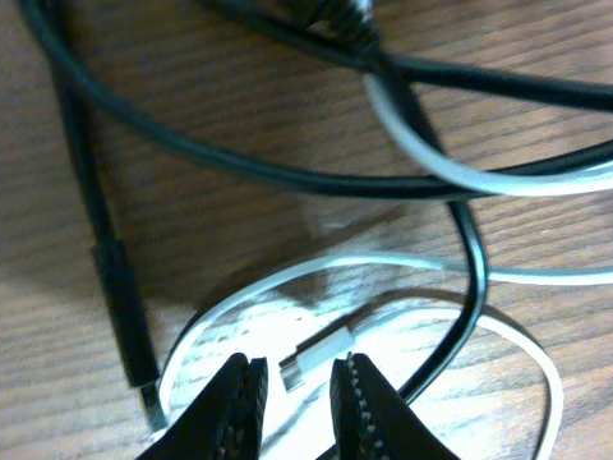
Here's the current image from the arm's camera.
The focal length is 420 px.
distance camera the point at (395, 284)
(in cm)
11.6

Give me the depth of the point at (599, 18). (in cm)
10.5

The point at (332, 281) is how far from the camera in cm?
11.3

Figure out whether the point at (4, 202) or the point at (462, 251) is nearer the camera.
point at (4, 202)

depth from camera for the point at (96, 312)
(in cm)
10.7

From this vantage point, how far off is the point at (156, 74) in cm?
9.4

